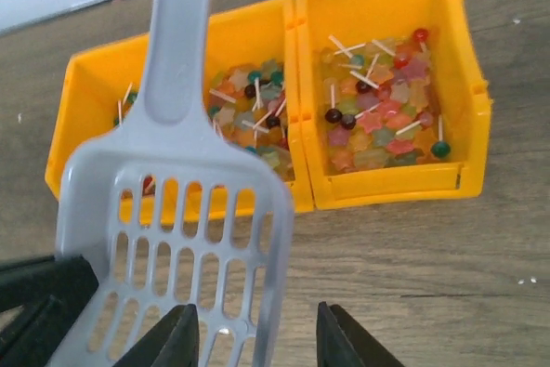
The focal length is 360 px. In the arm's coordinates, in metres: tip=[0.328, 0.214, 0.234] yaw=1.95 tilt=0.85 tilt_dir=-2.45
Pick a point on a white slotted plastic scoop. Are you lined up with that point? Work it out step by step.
White slotted plastic scoop: pixel (166, 140)
Going straight down, the gripper lands at: (282, 327)
Offset right in the picture ~ -0.029 m
Offset up in the picture ~ 0.057 m
Picture right, in the arm's axes = (cos(yaw), sin(yaw)) = (cos(1.95), sin(1.95)) = (-0.370, 0.929)
Picture up, in the arm's axes = (-sin(yaw), cos(yaw)) = (-0.929, -0.370)
Move = offset right * picture right + offset up * picture up = -0.029 * (-0.370, 0.929) + 0.057 * (-0.929, -0.370) = (-0.042, -0.048) m
Target = tip + move = (0.328, 0.214) + (-0.042, -0.048) = (0.286, 0.166) m
Length of the move = sqrt((-0.042)**2 + (-0.048)**2) = 0.064 m
Lined up (within 0.02 m)? 0.064 >= 0.02, so no
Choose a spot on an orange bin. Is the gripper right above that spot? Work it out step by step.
Orange bin: pixel (371, 6)
Going straight down, the gripper lands at: (282, 327)
Offset right in the picture ~ 0.048 m
Offset up in the picture ~ 0.262 m
Picture right, in the arm's axes = (cos(yaw), sin(yaw)) = (cos(1.95), sin(1.95)) = (-0.370, 0.929)
Picture up, in the arm's axes = (-sin(yaw), cos(yaw)) = (-0.929, -0.370)
Move = offset right * picture right + offset up * picture up = 0.048 * (-0.370, 0.929) + 0.262 * (-0.929, -0.370) = (-0.261, -0.052) m
Target = tip + move = (0.328, 0.214) + (-0.261, -0.052) = (0.067, 0.162) m
Length of the move = sqrt((-0.261)**2 + (-0.052)**2) = 0.266 m
Lined up (within 0.02 m)? 0.266 >= 0.02, so no
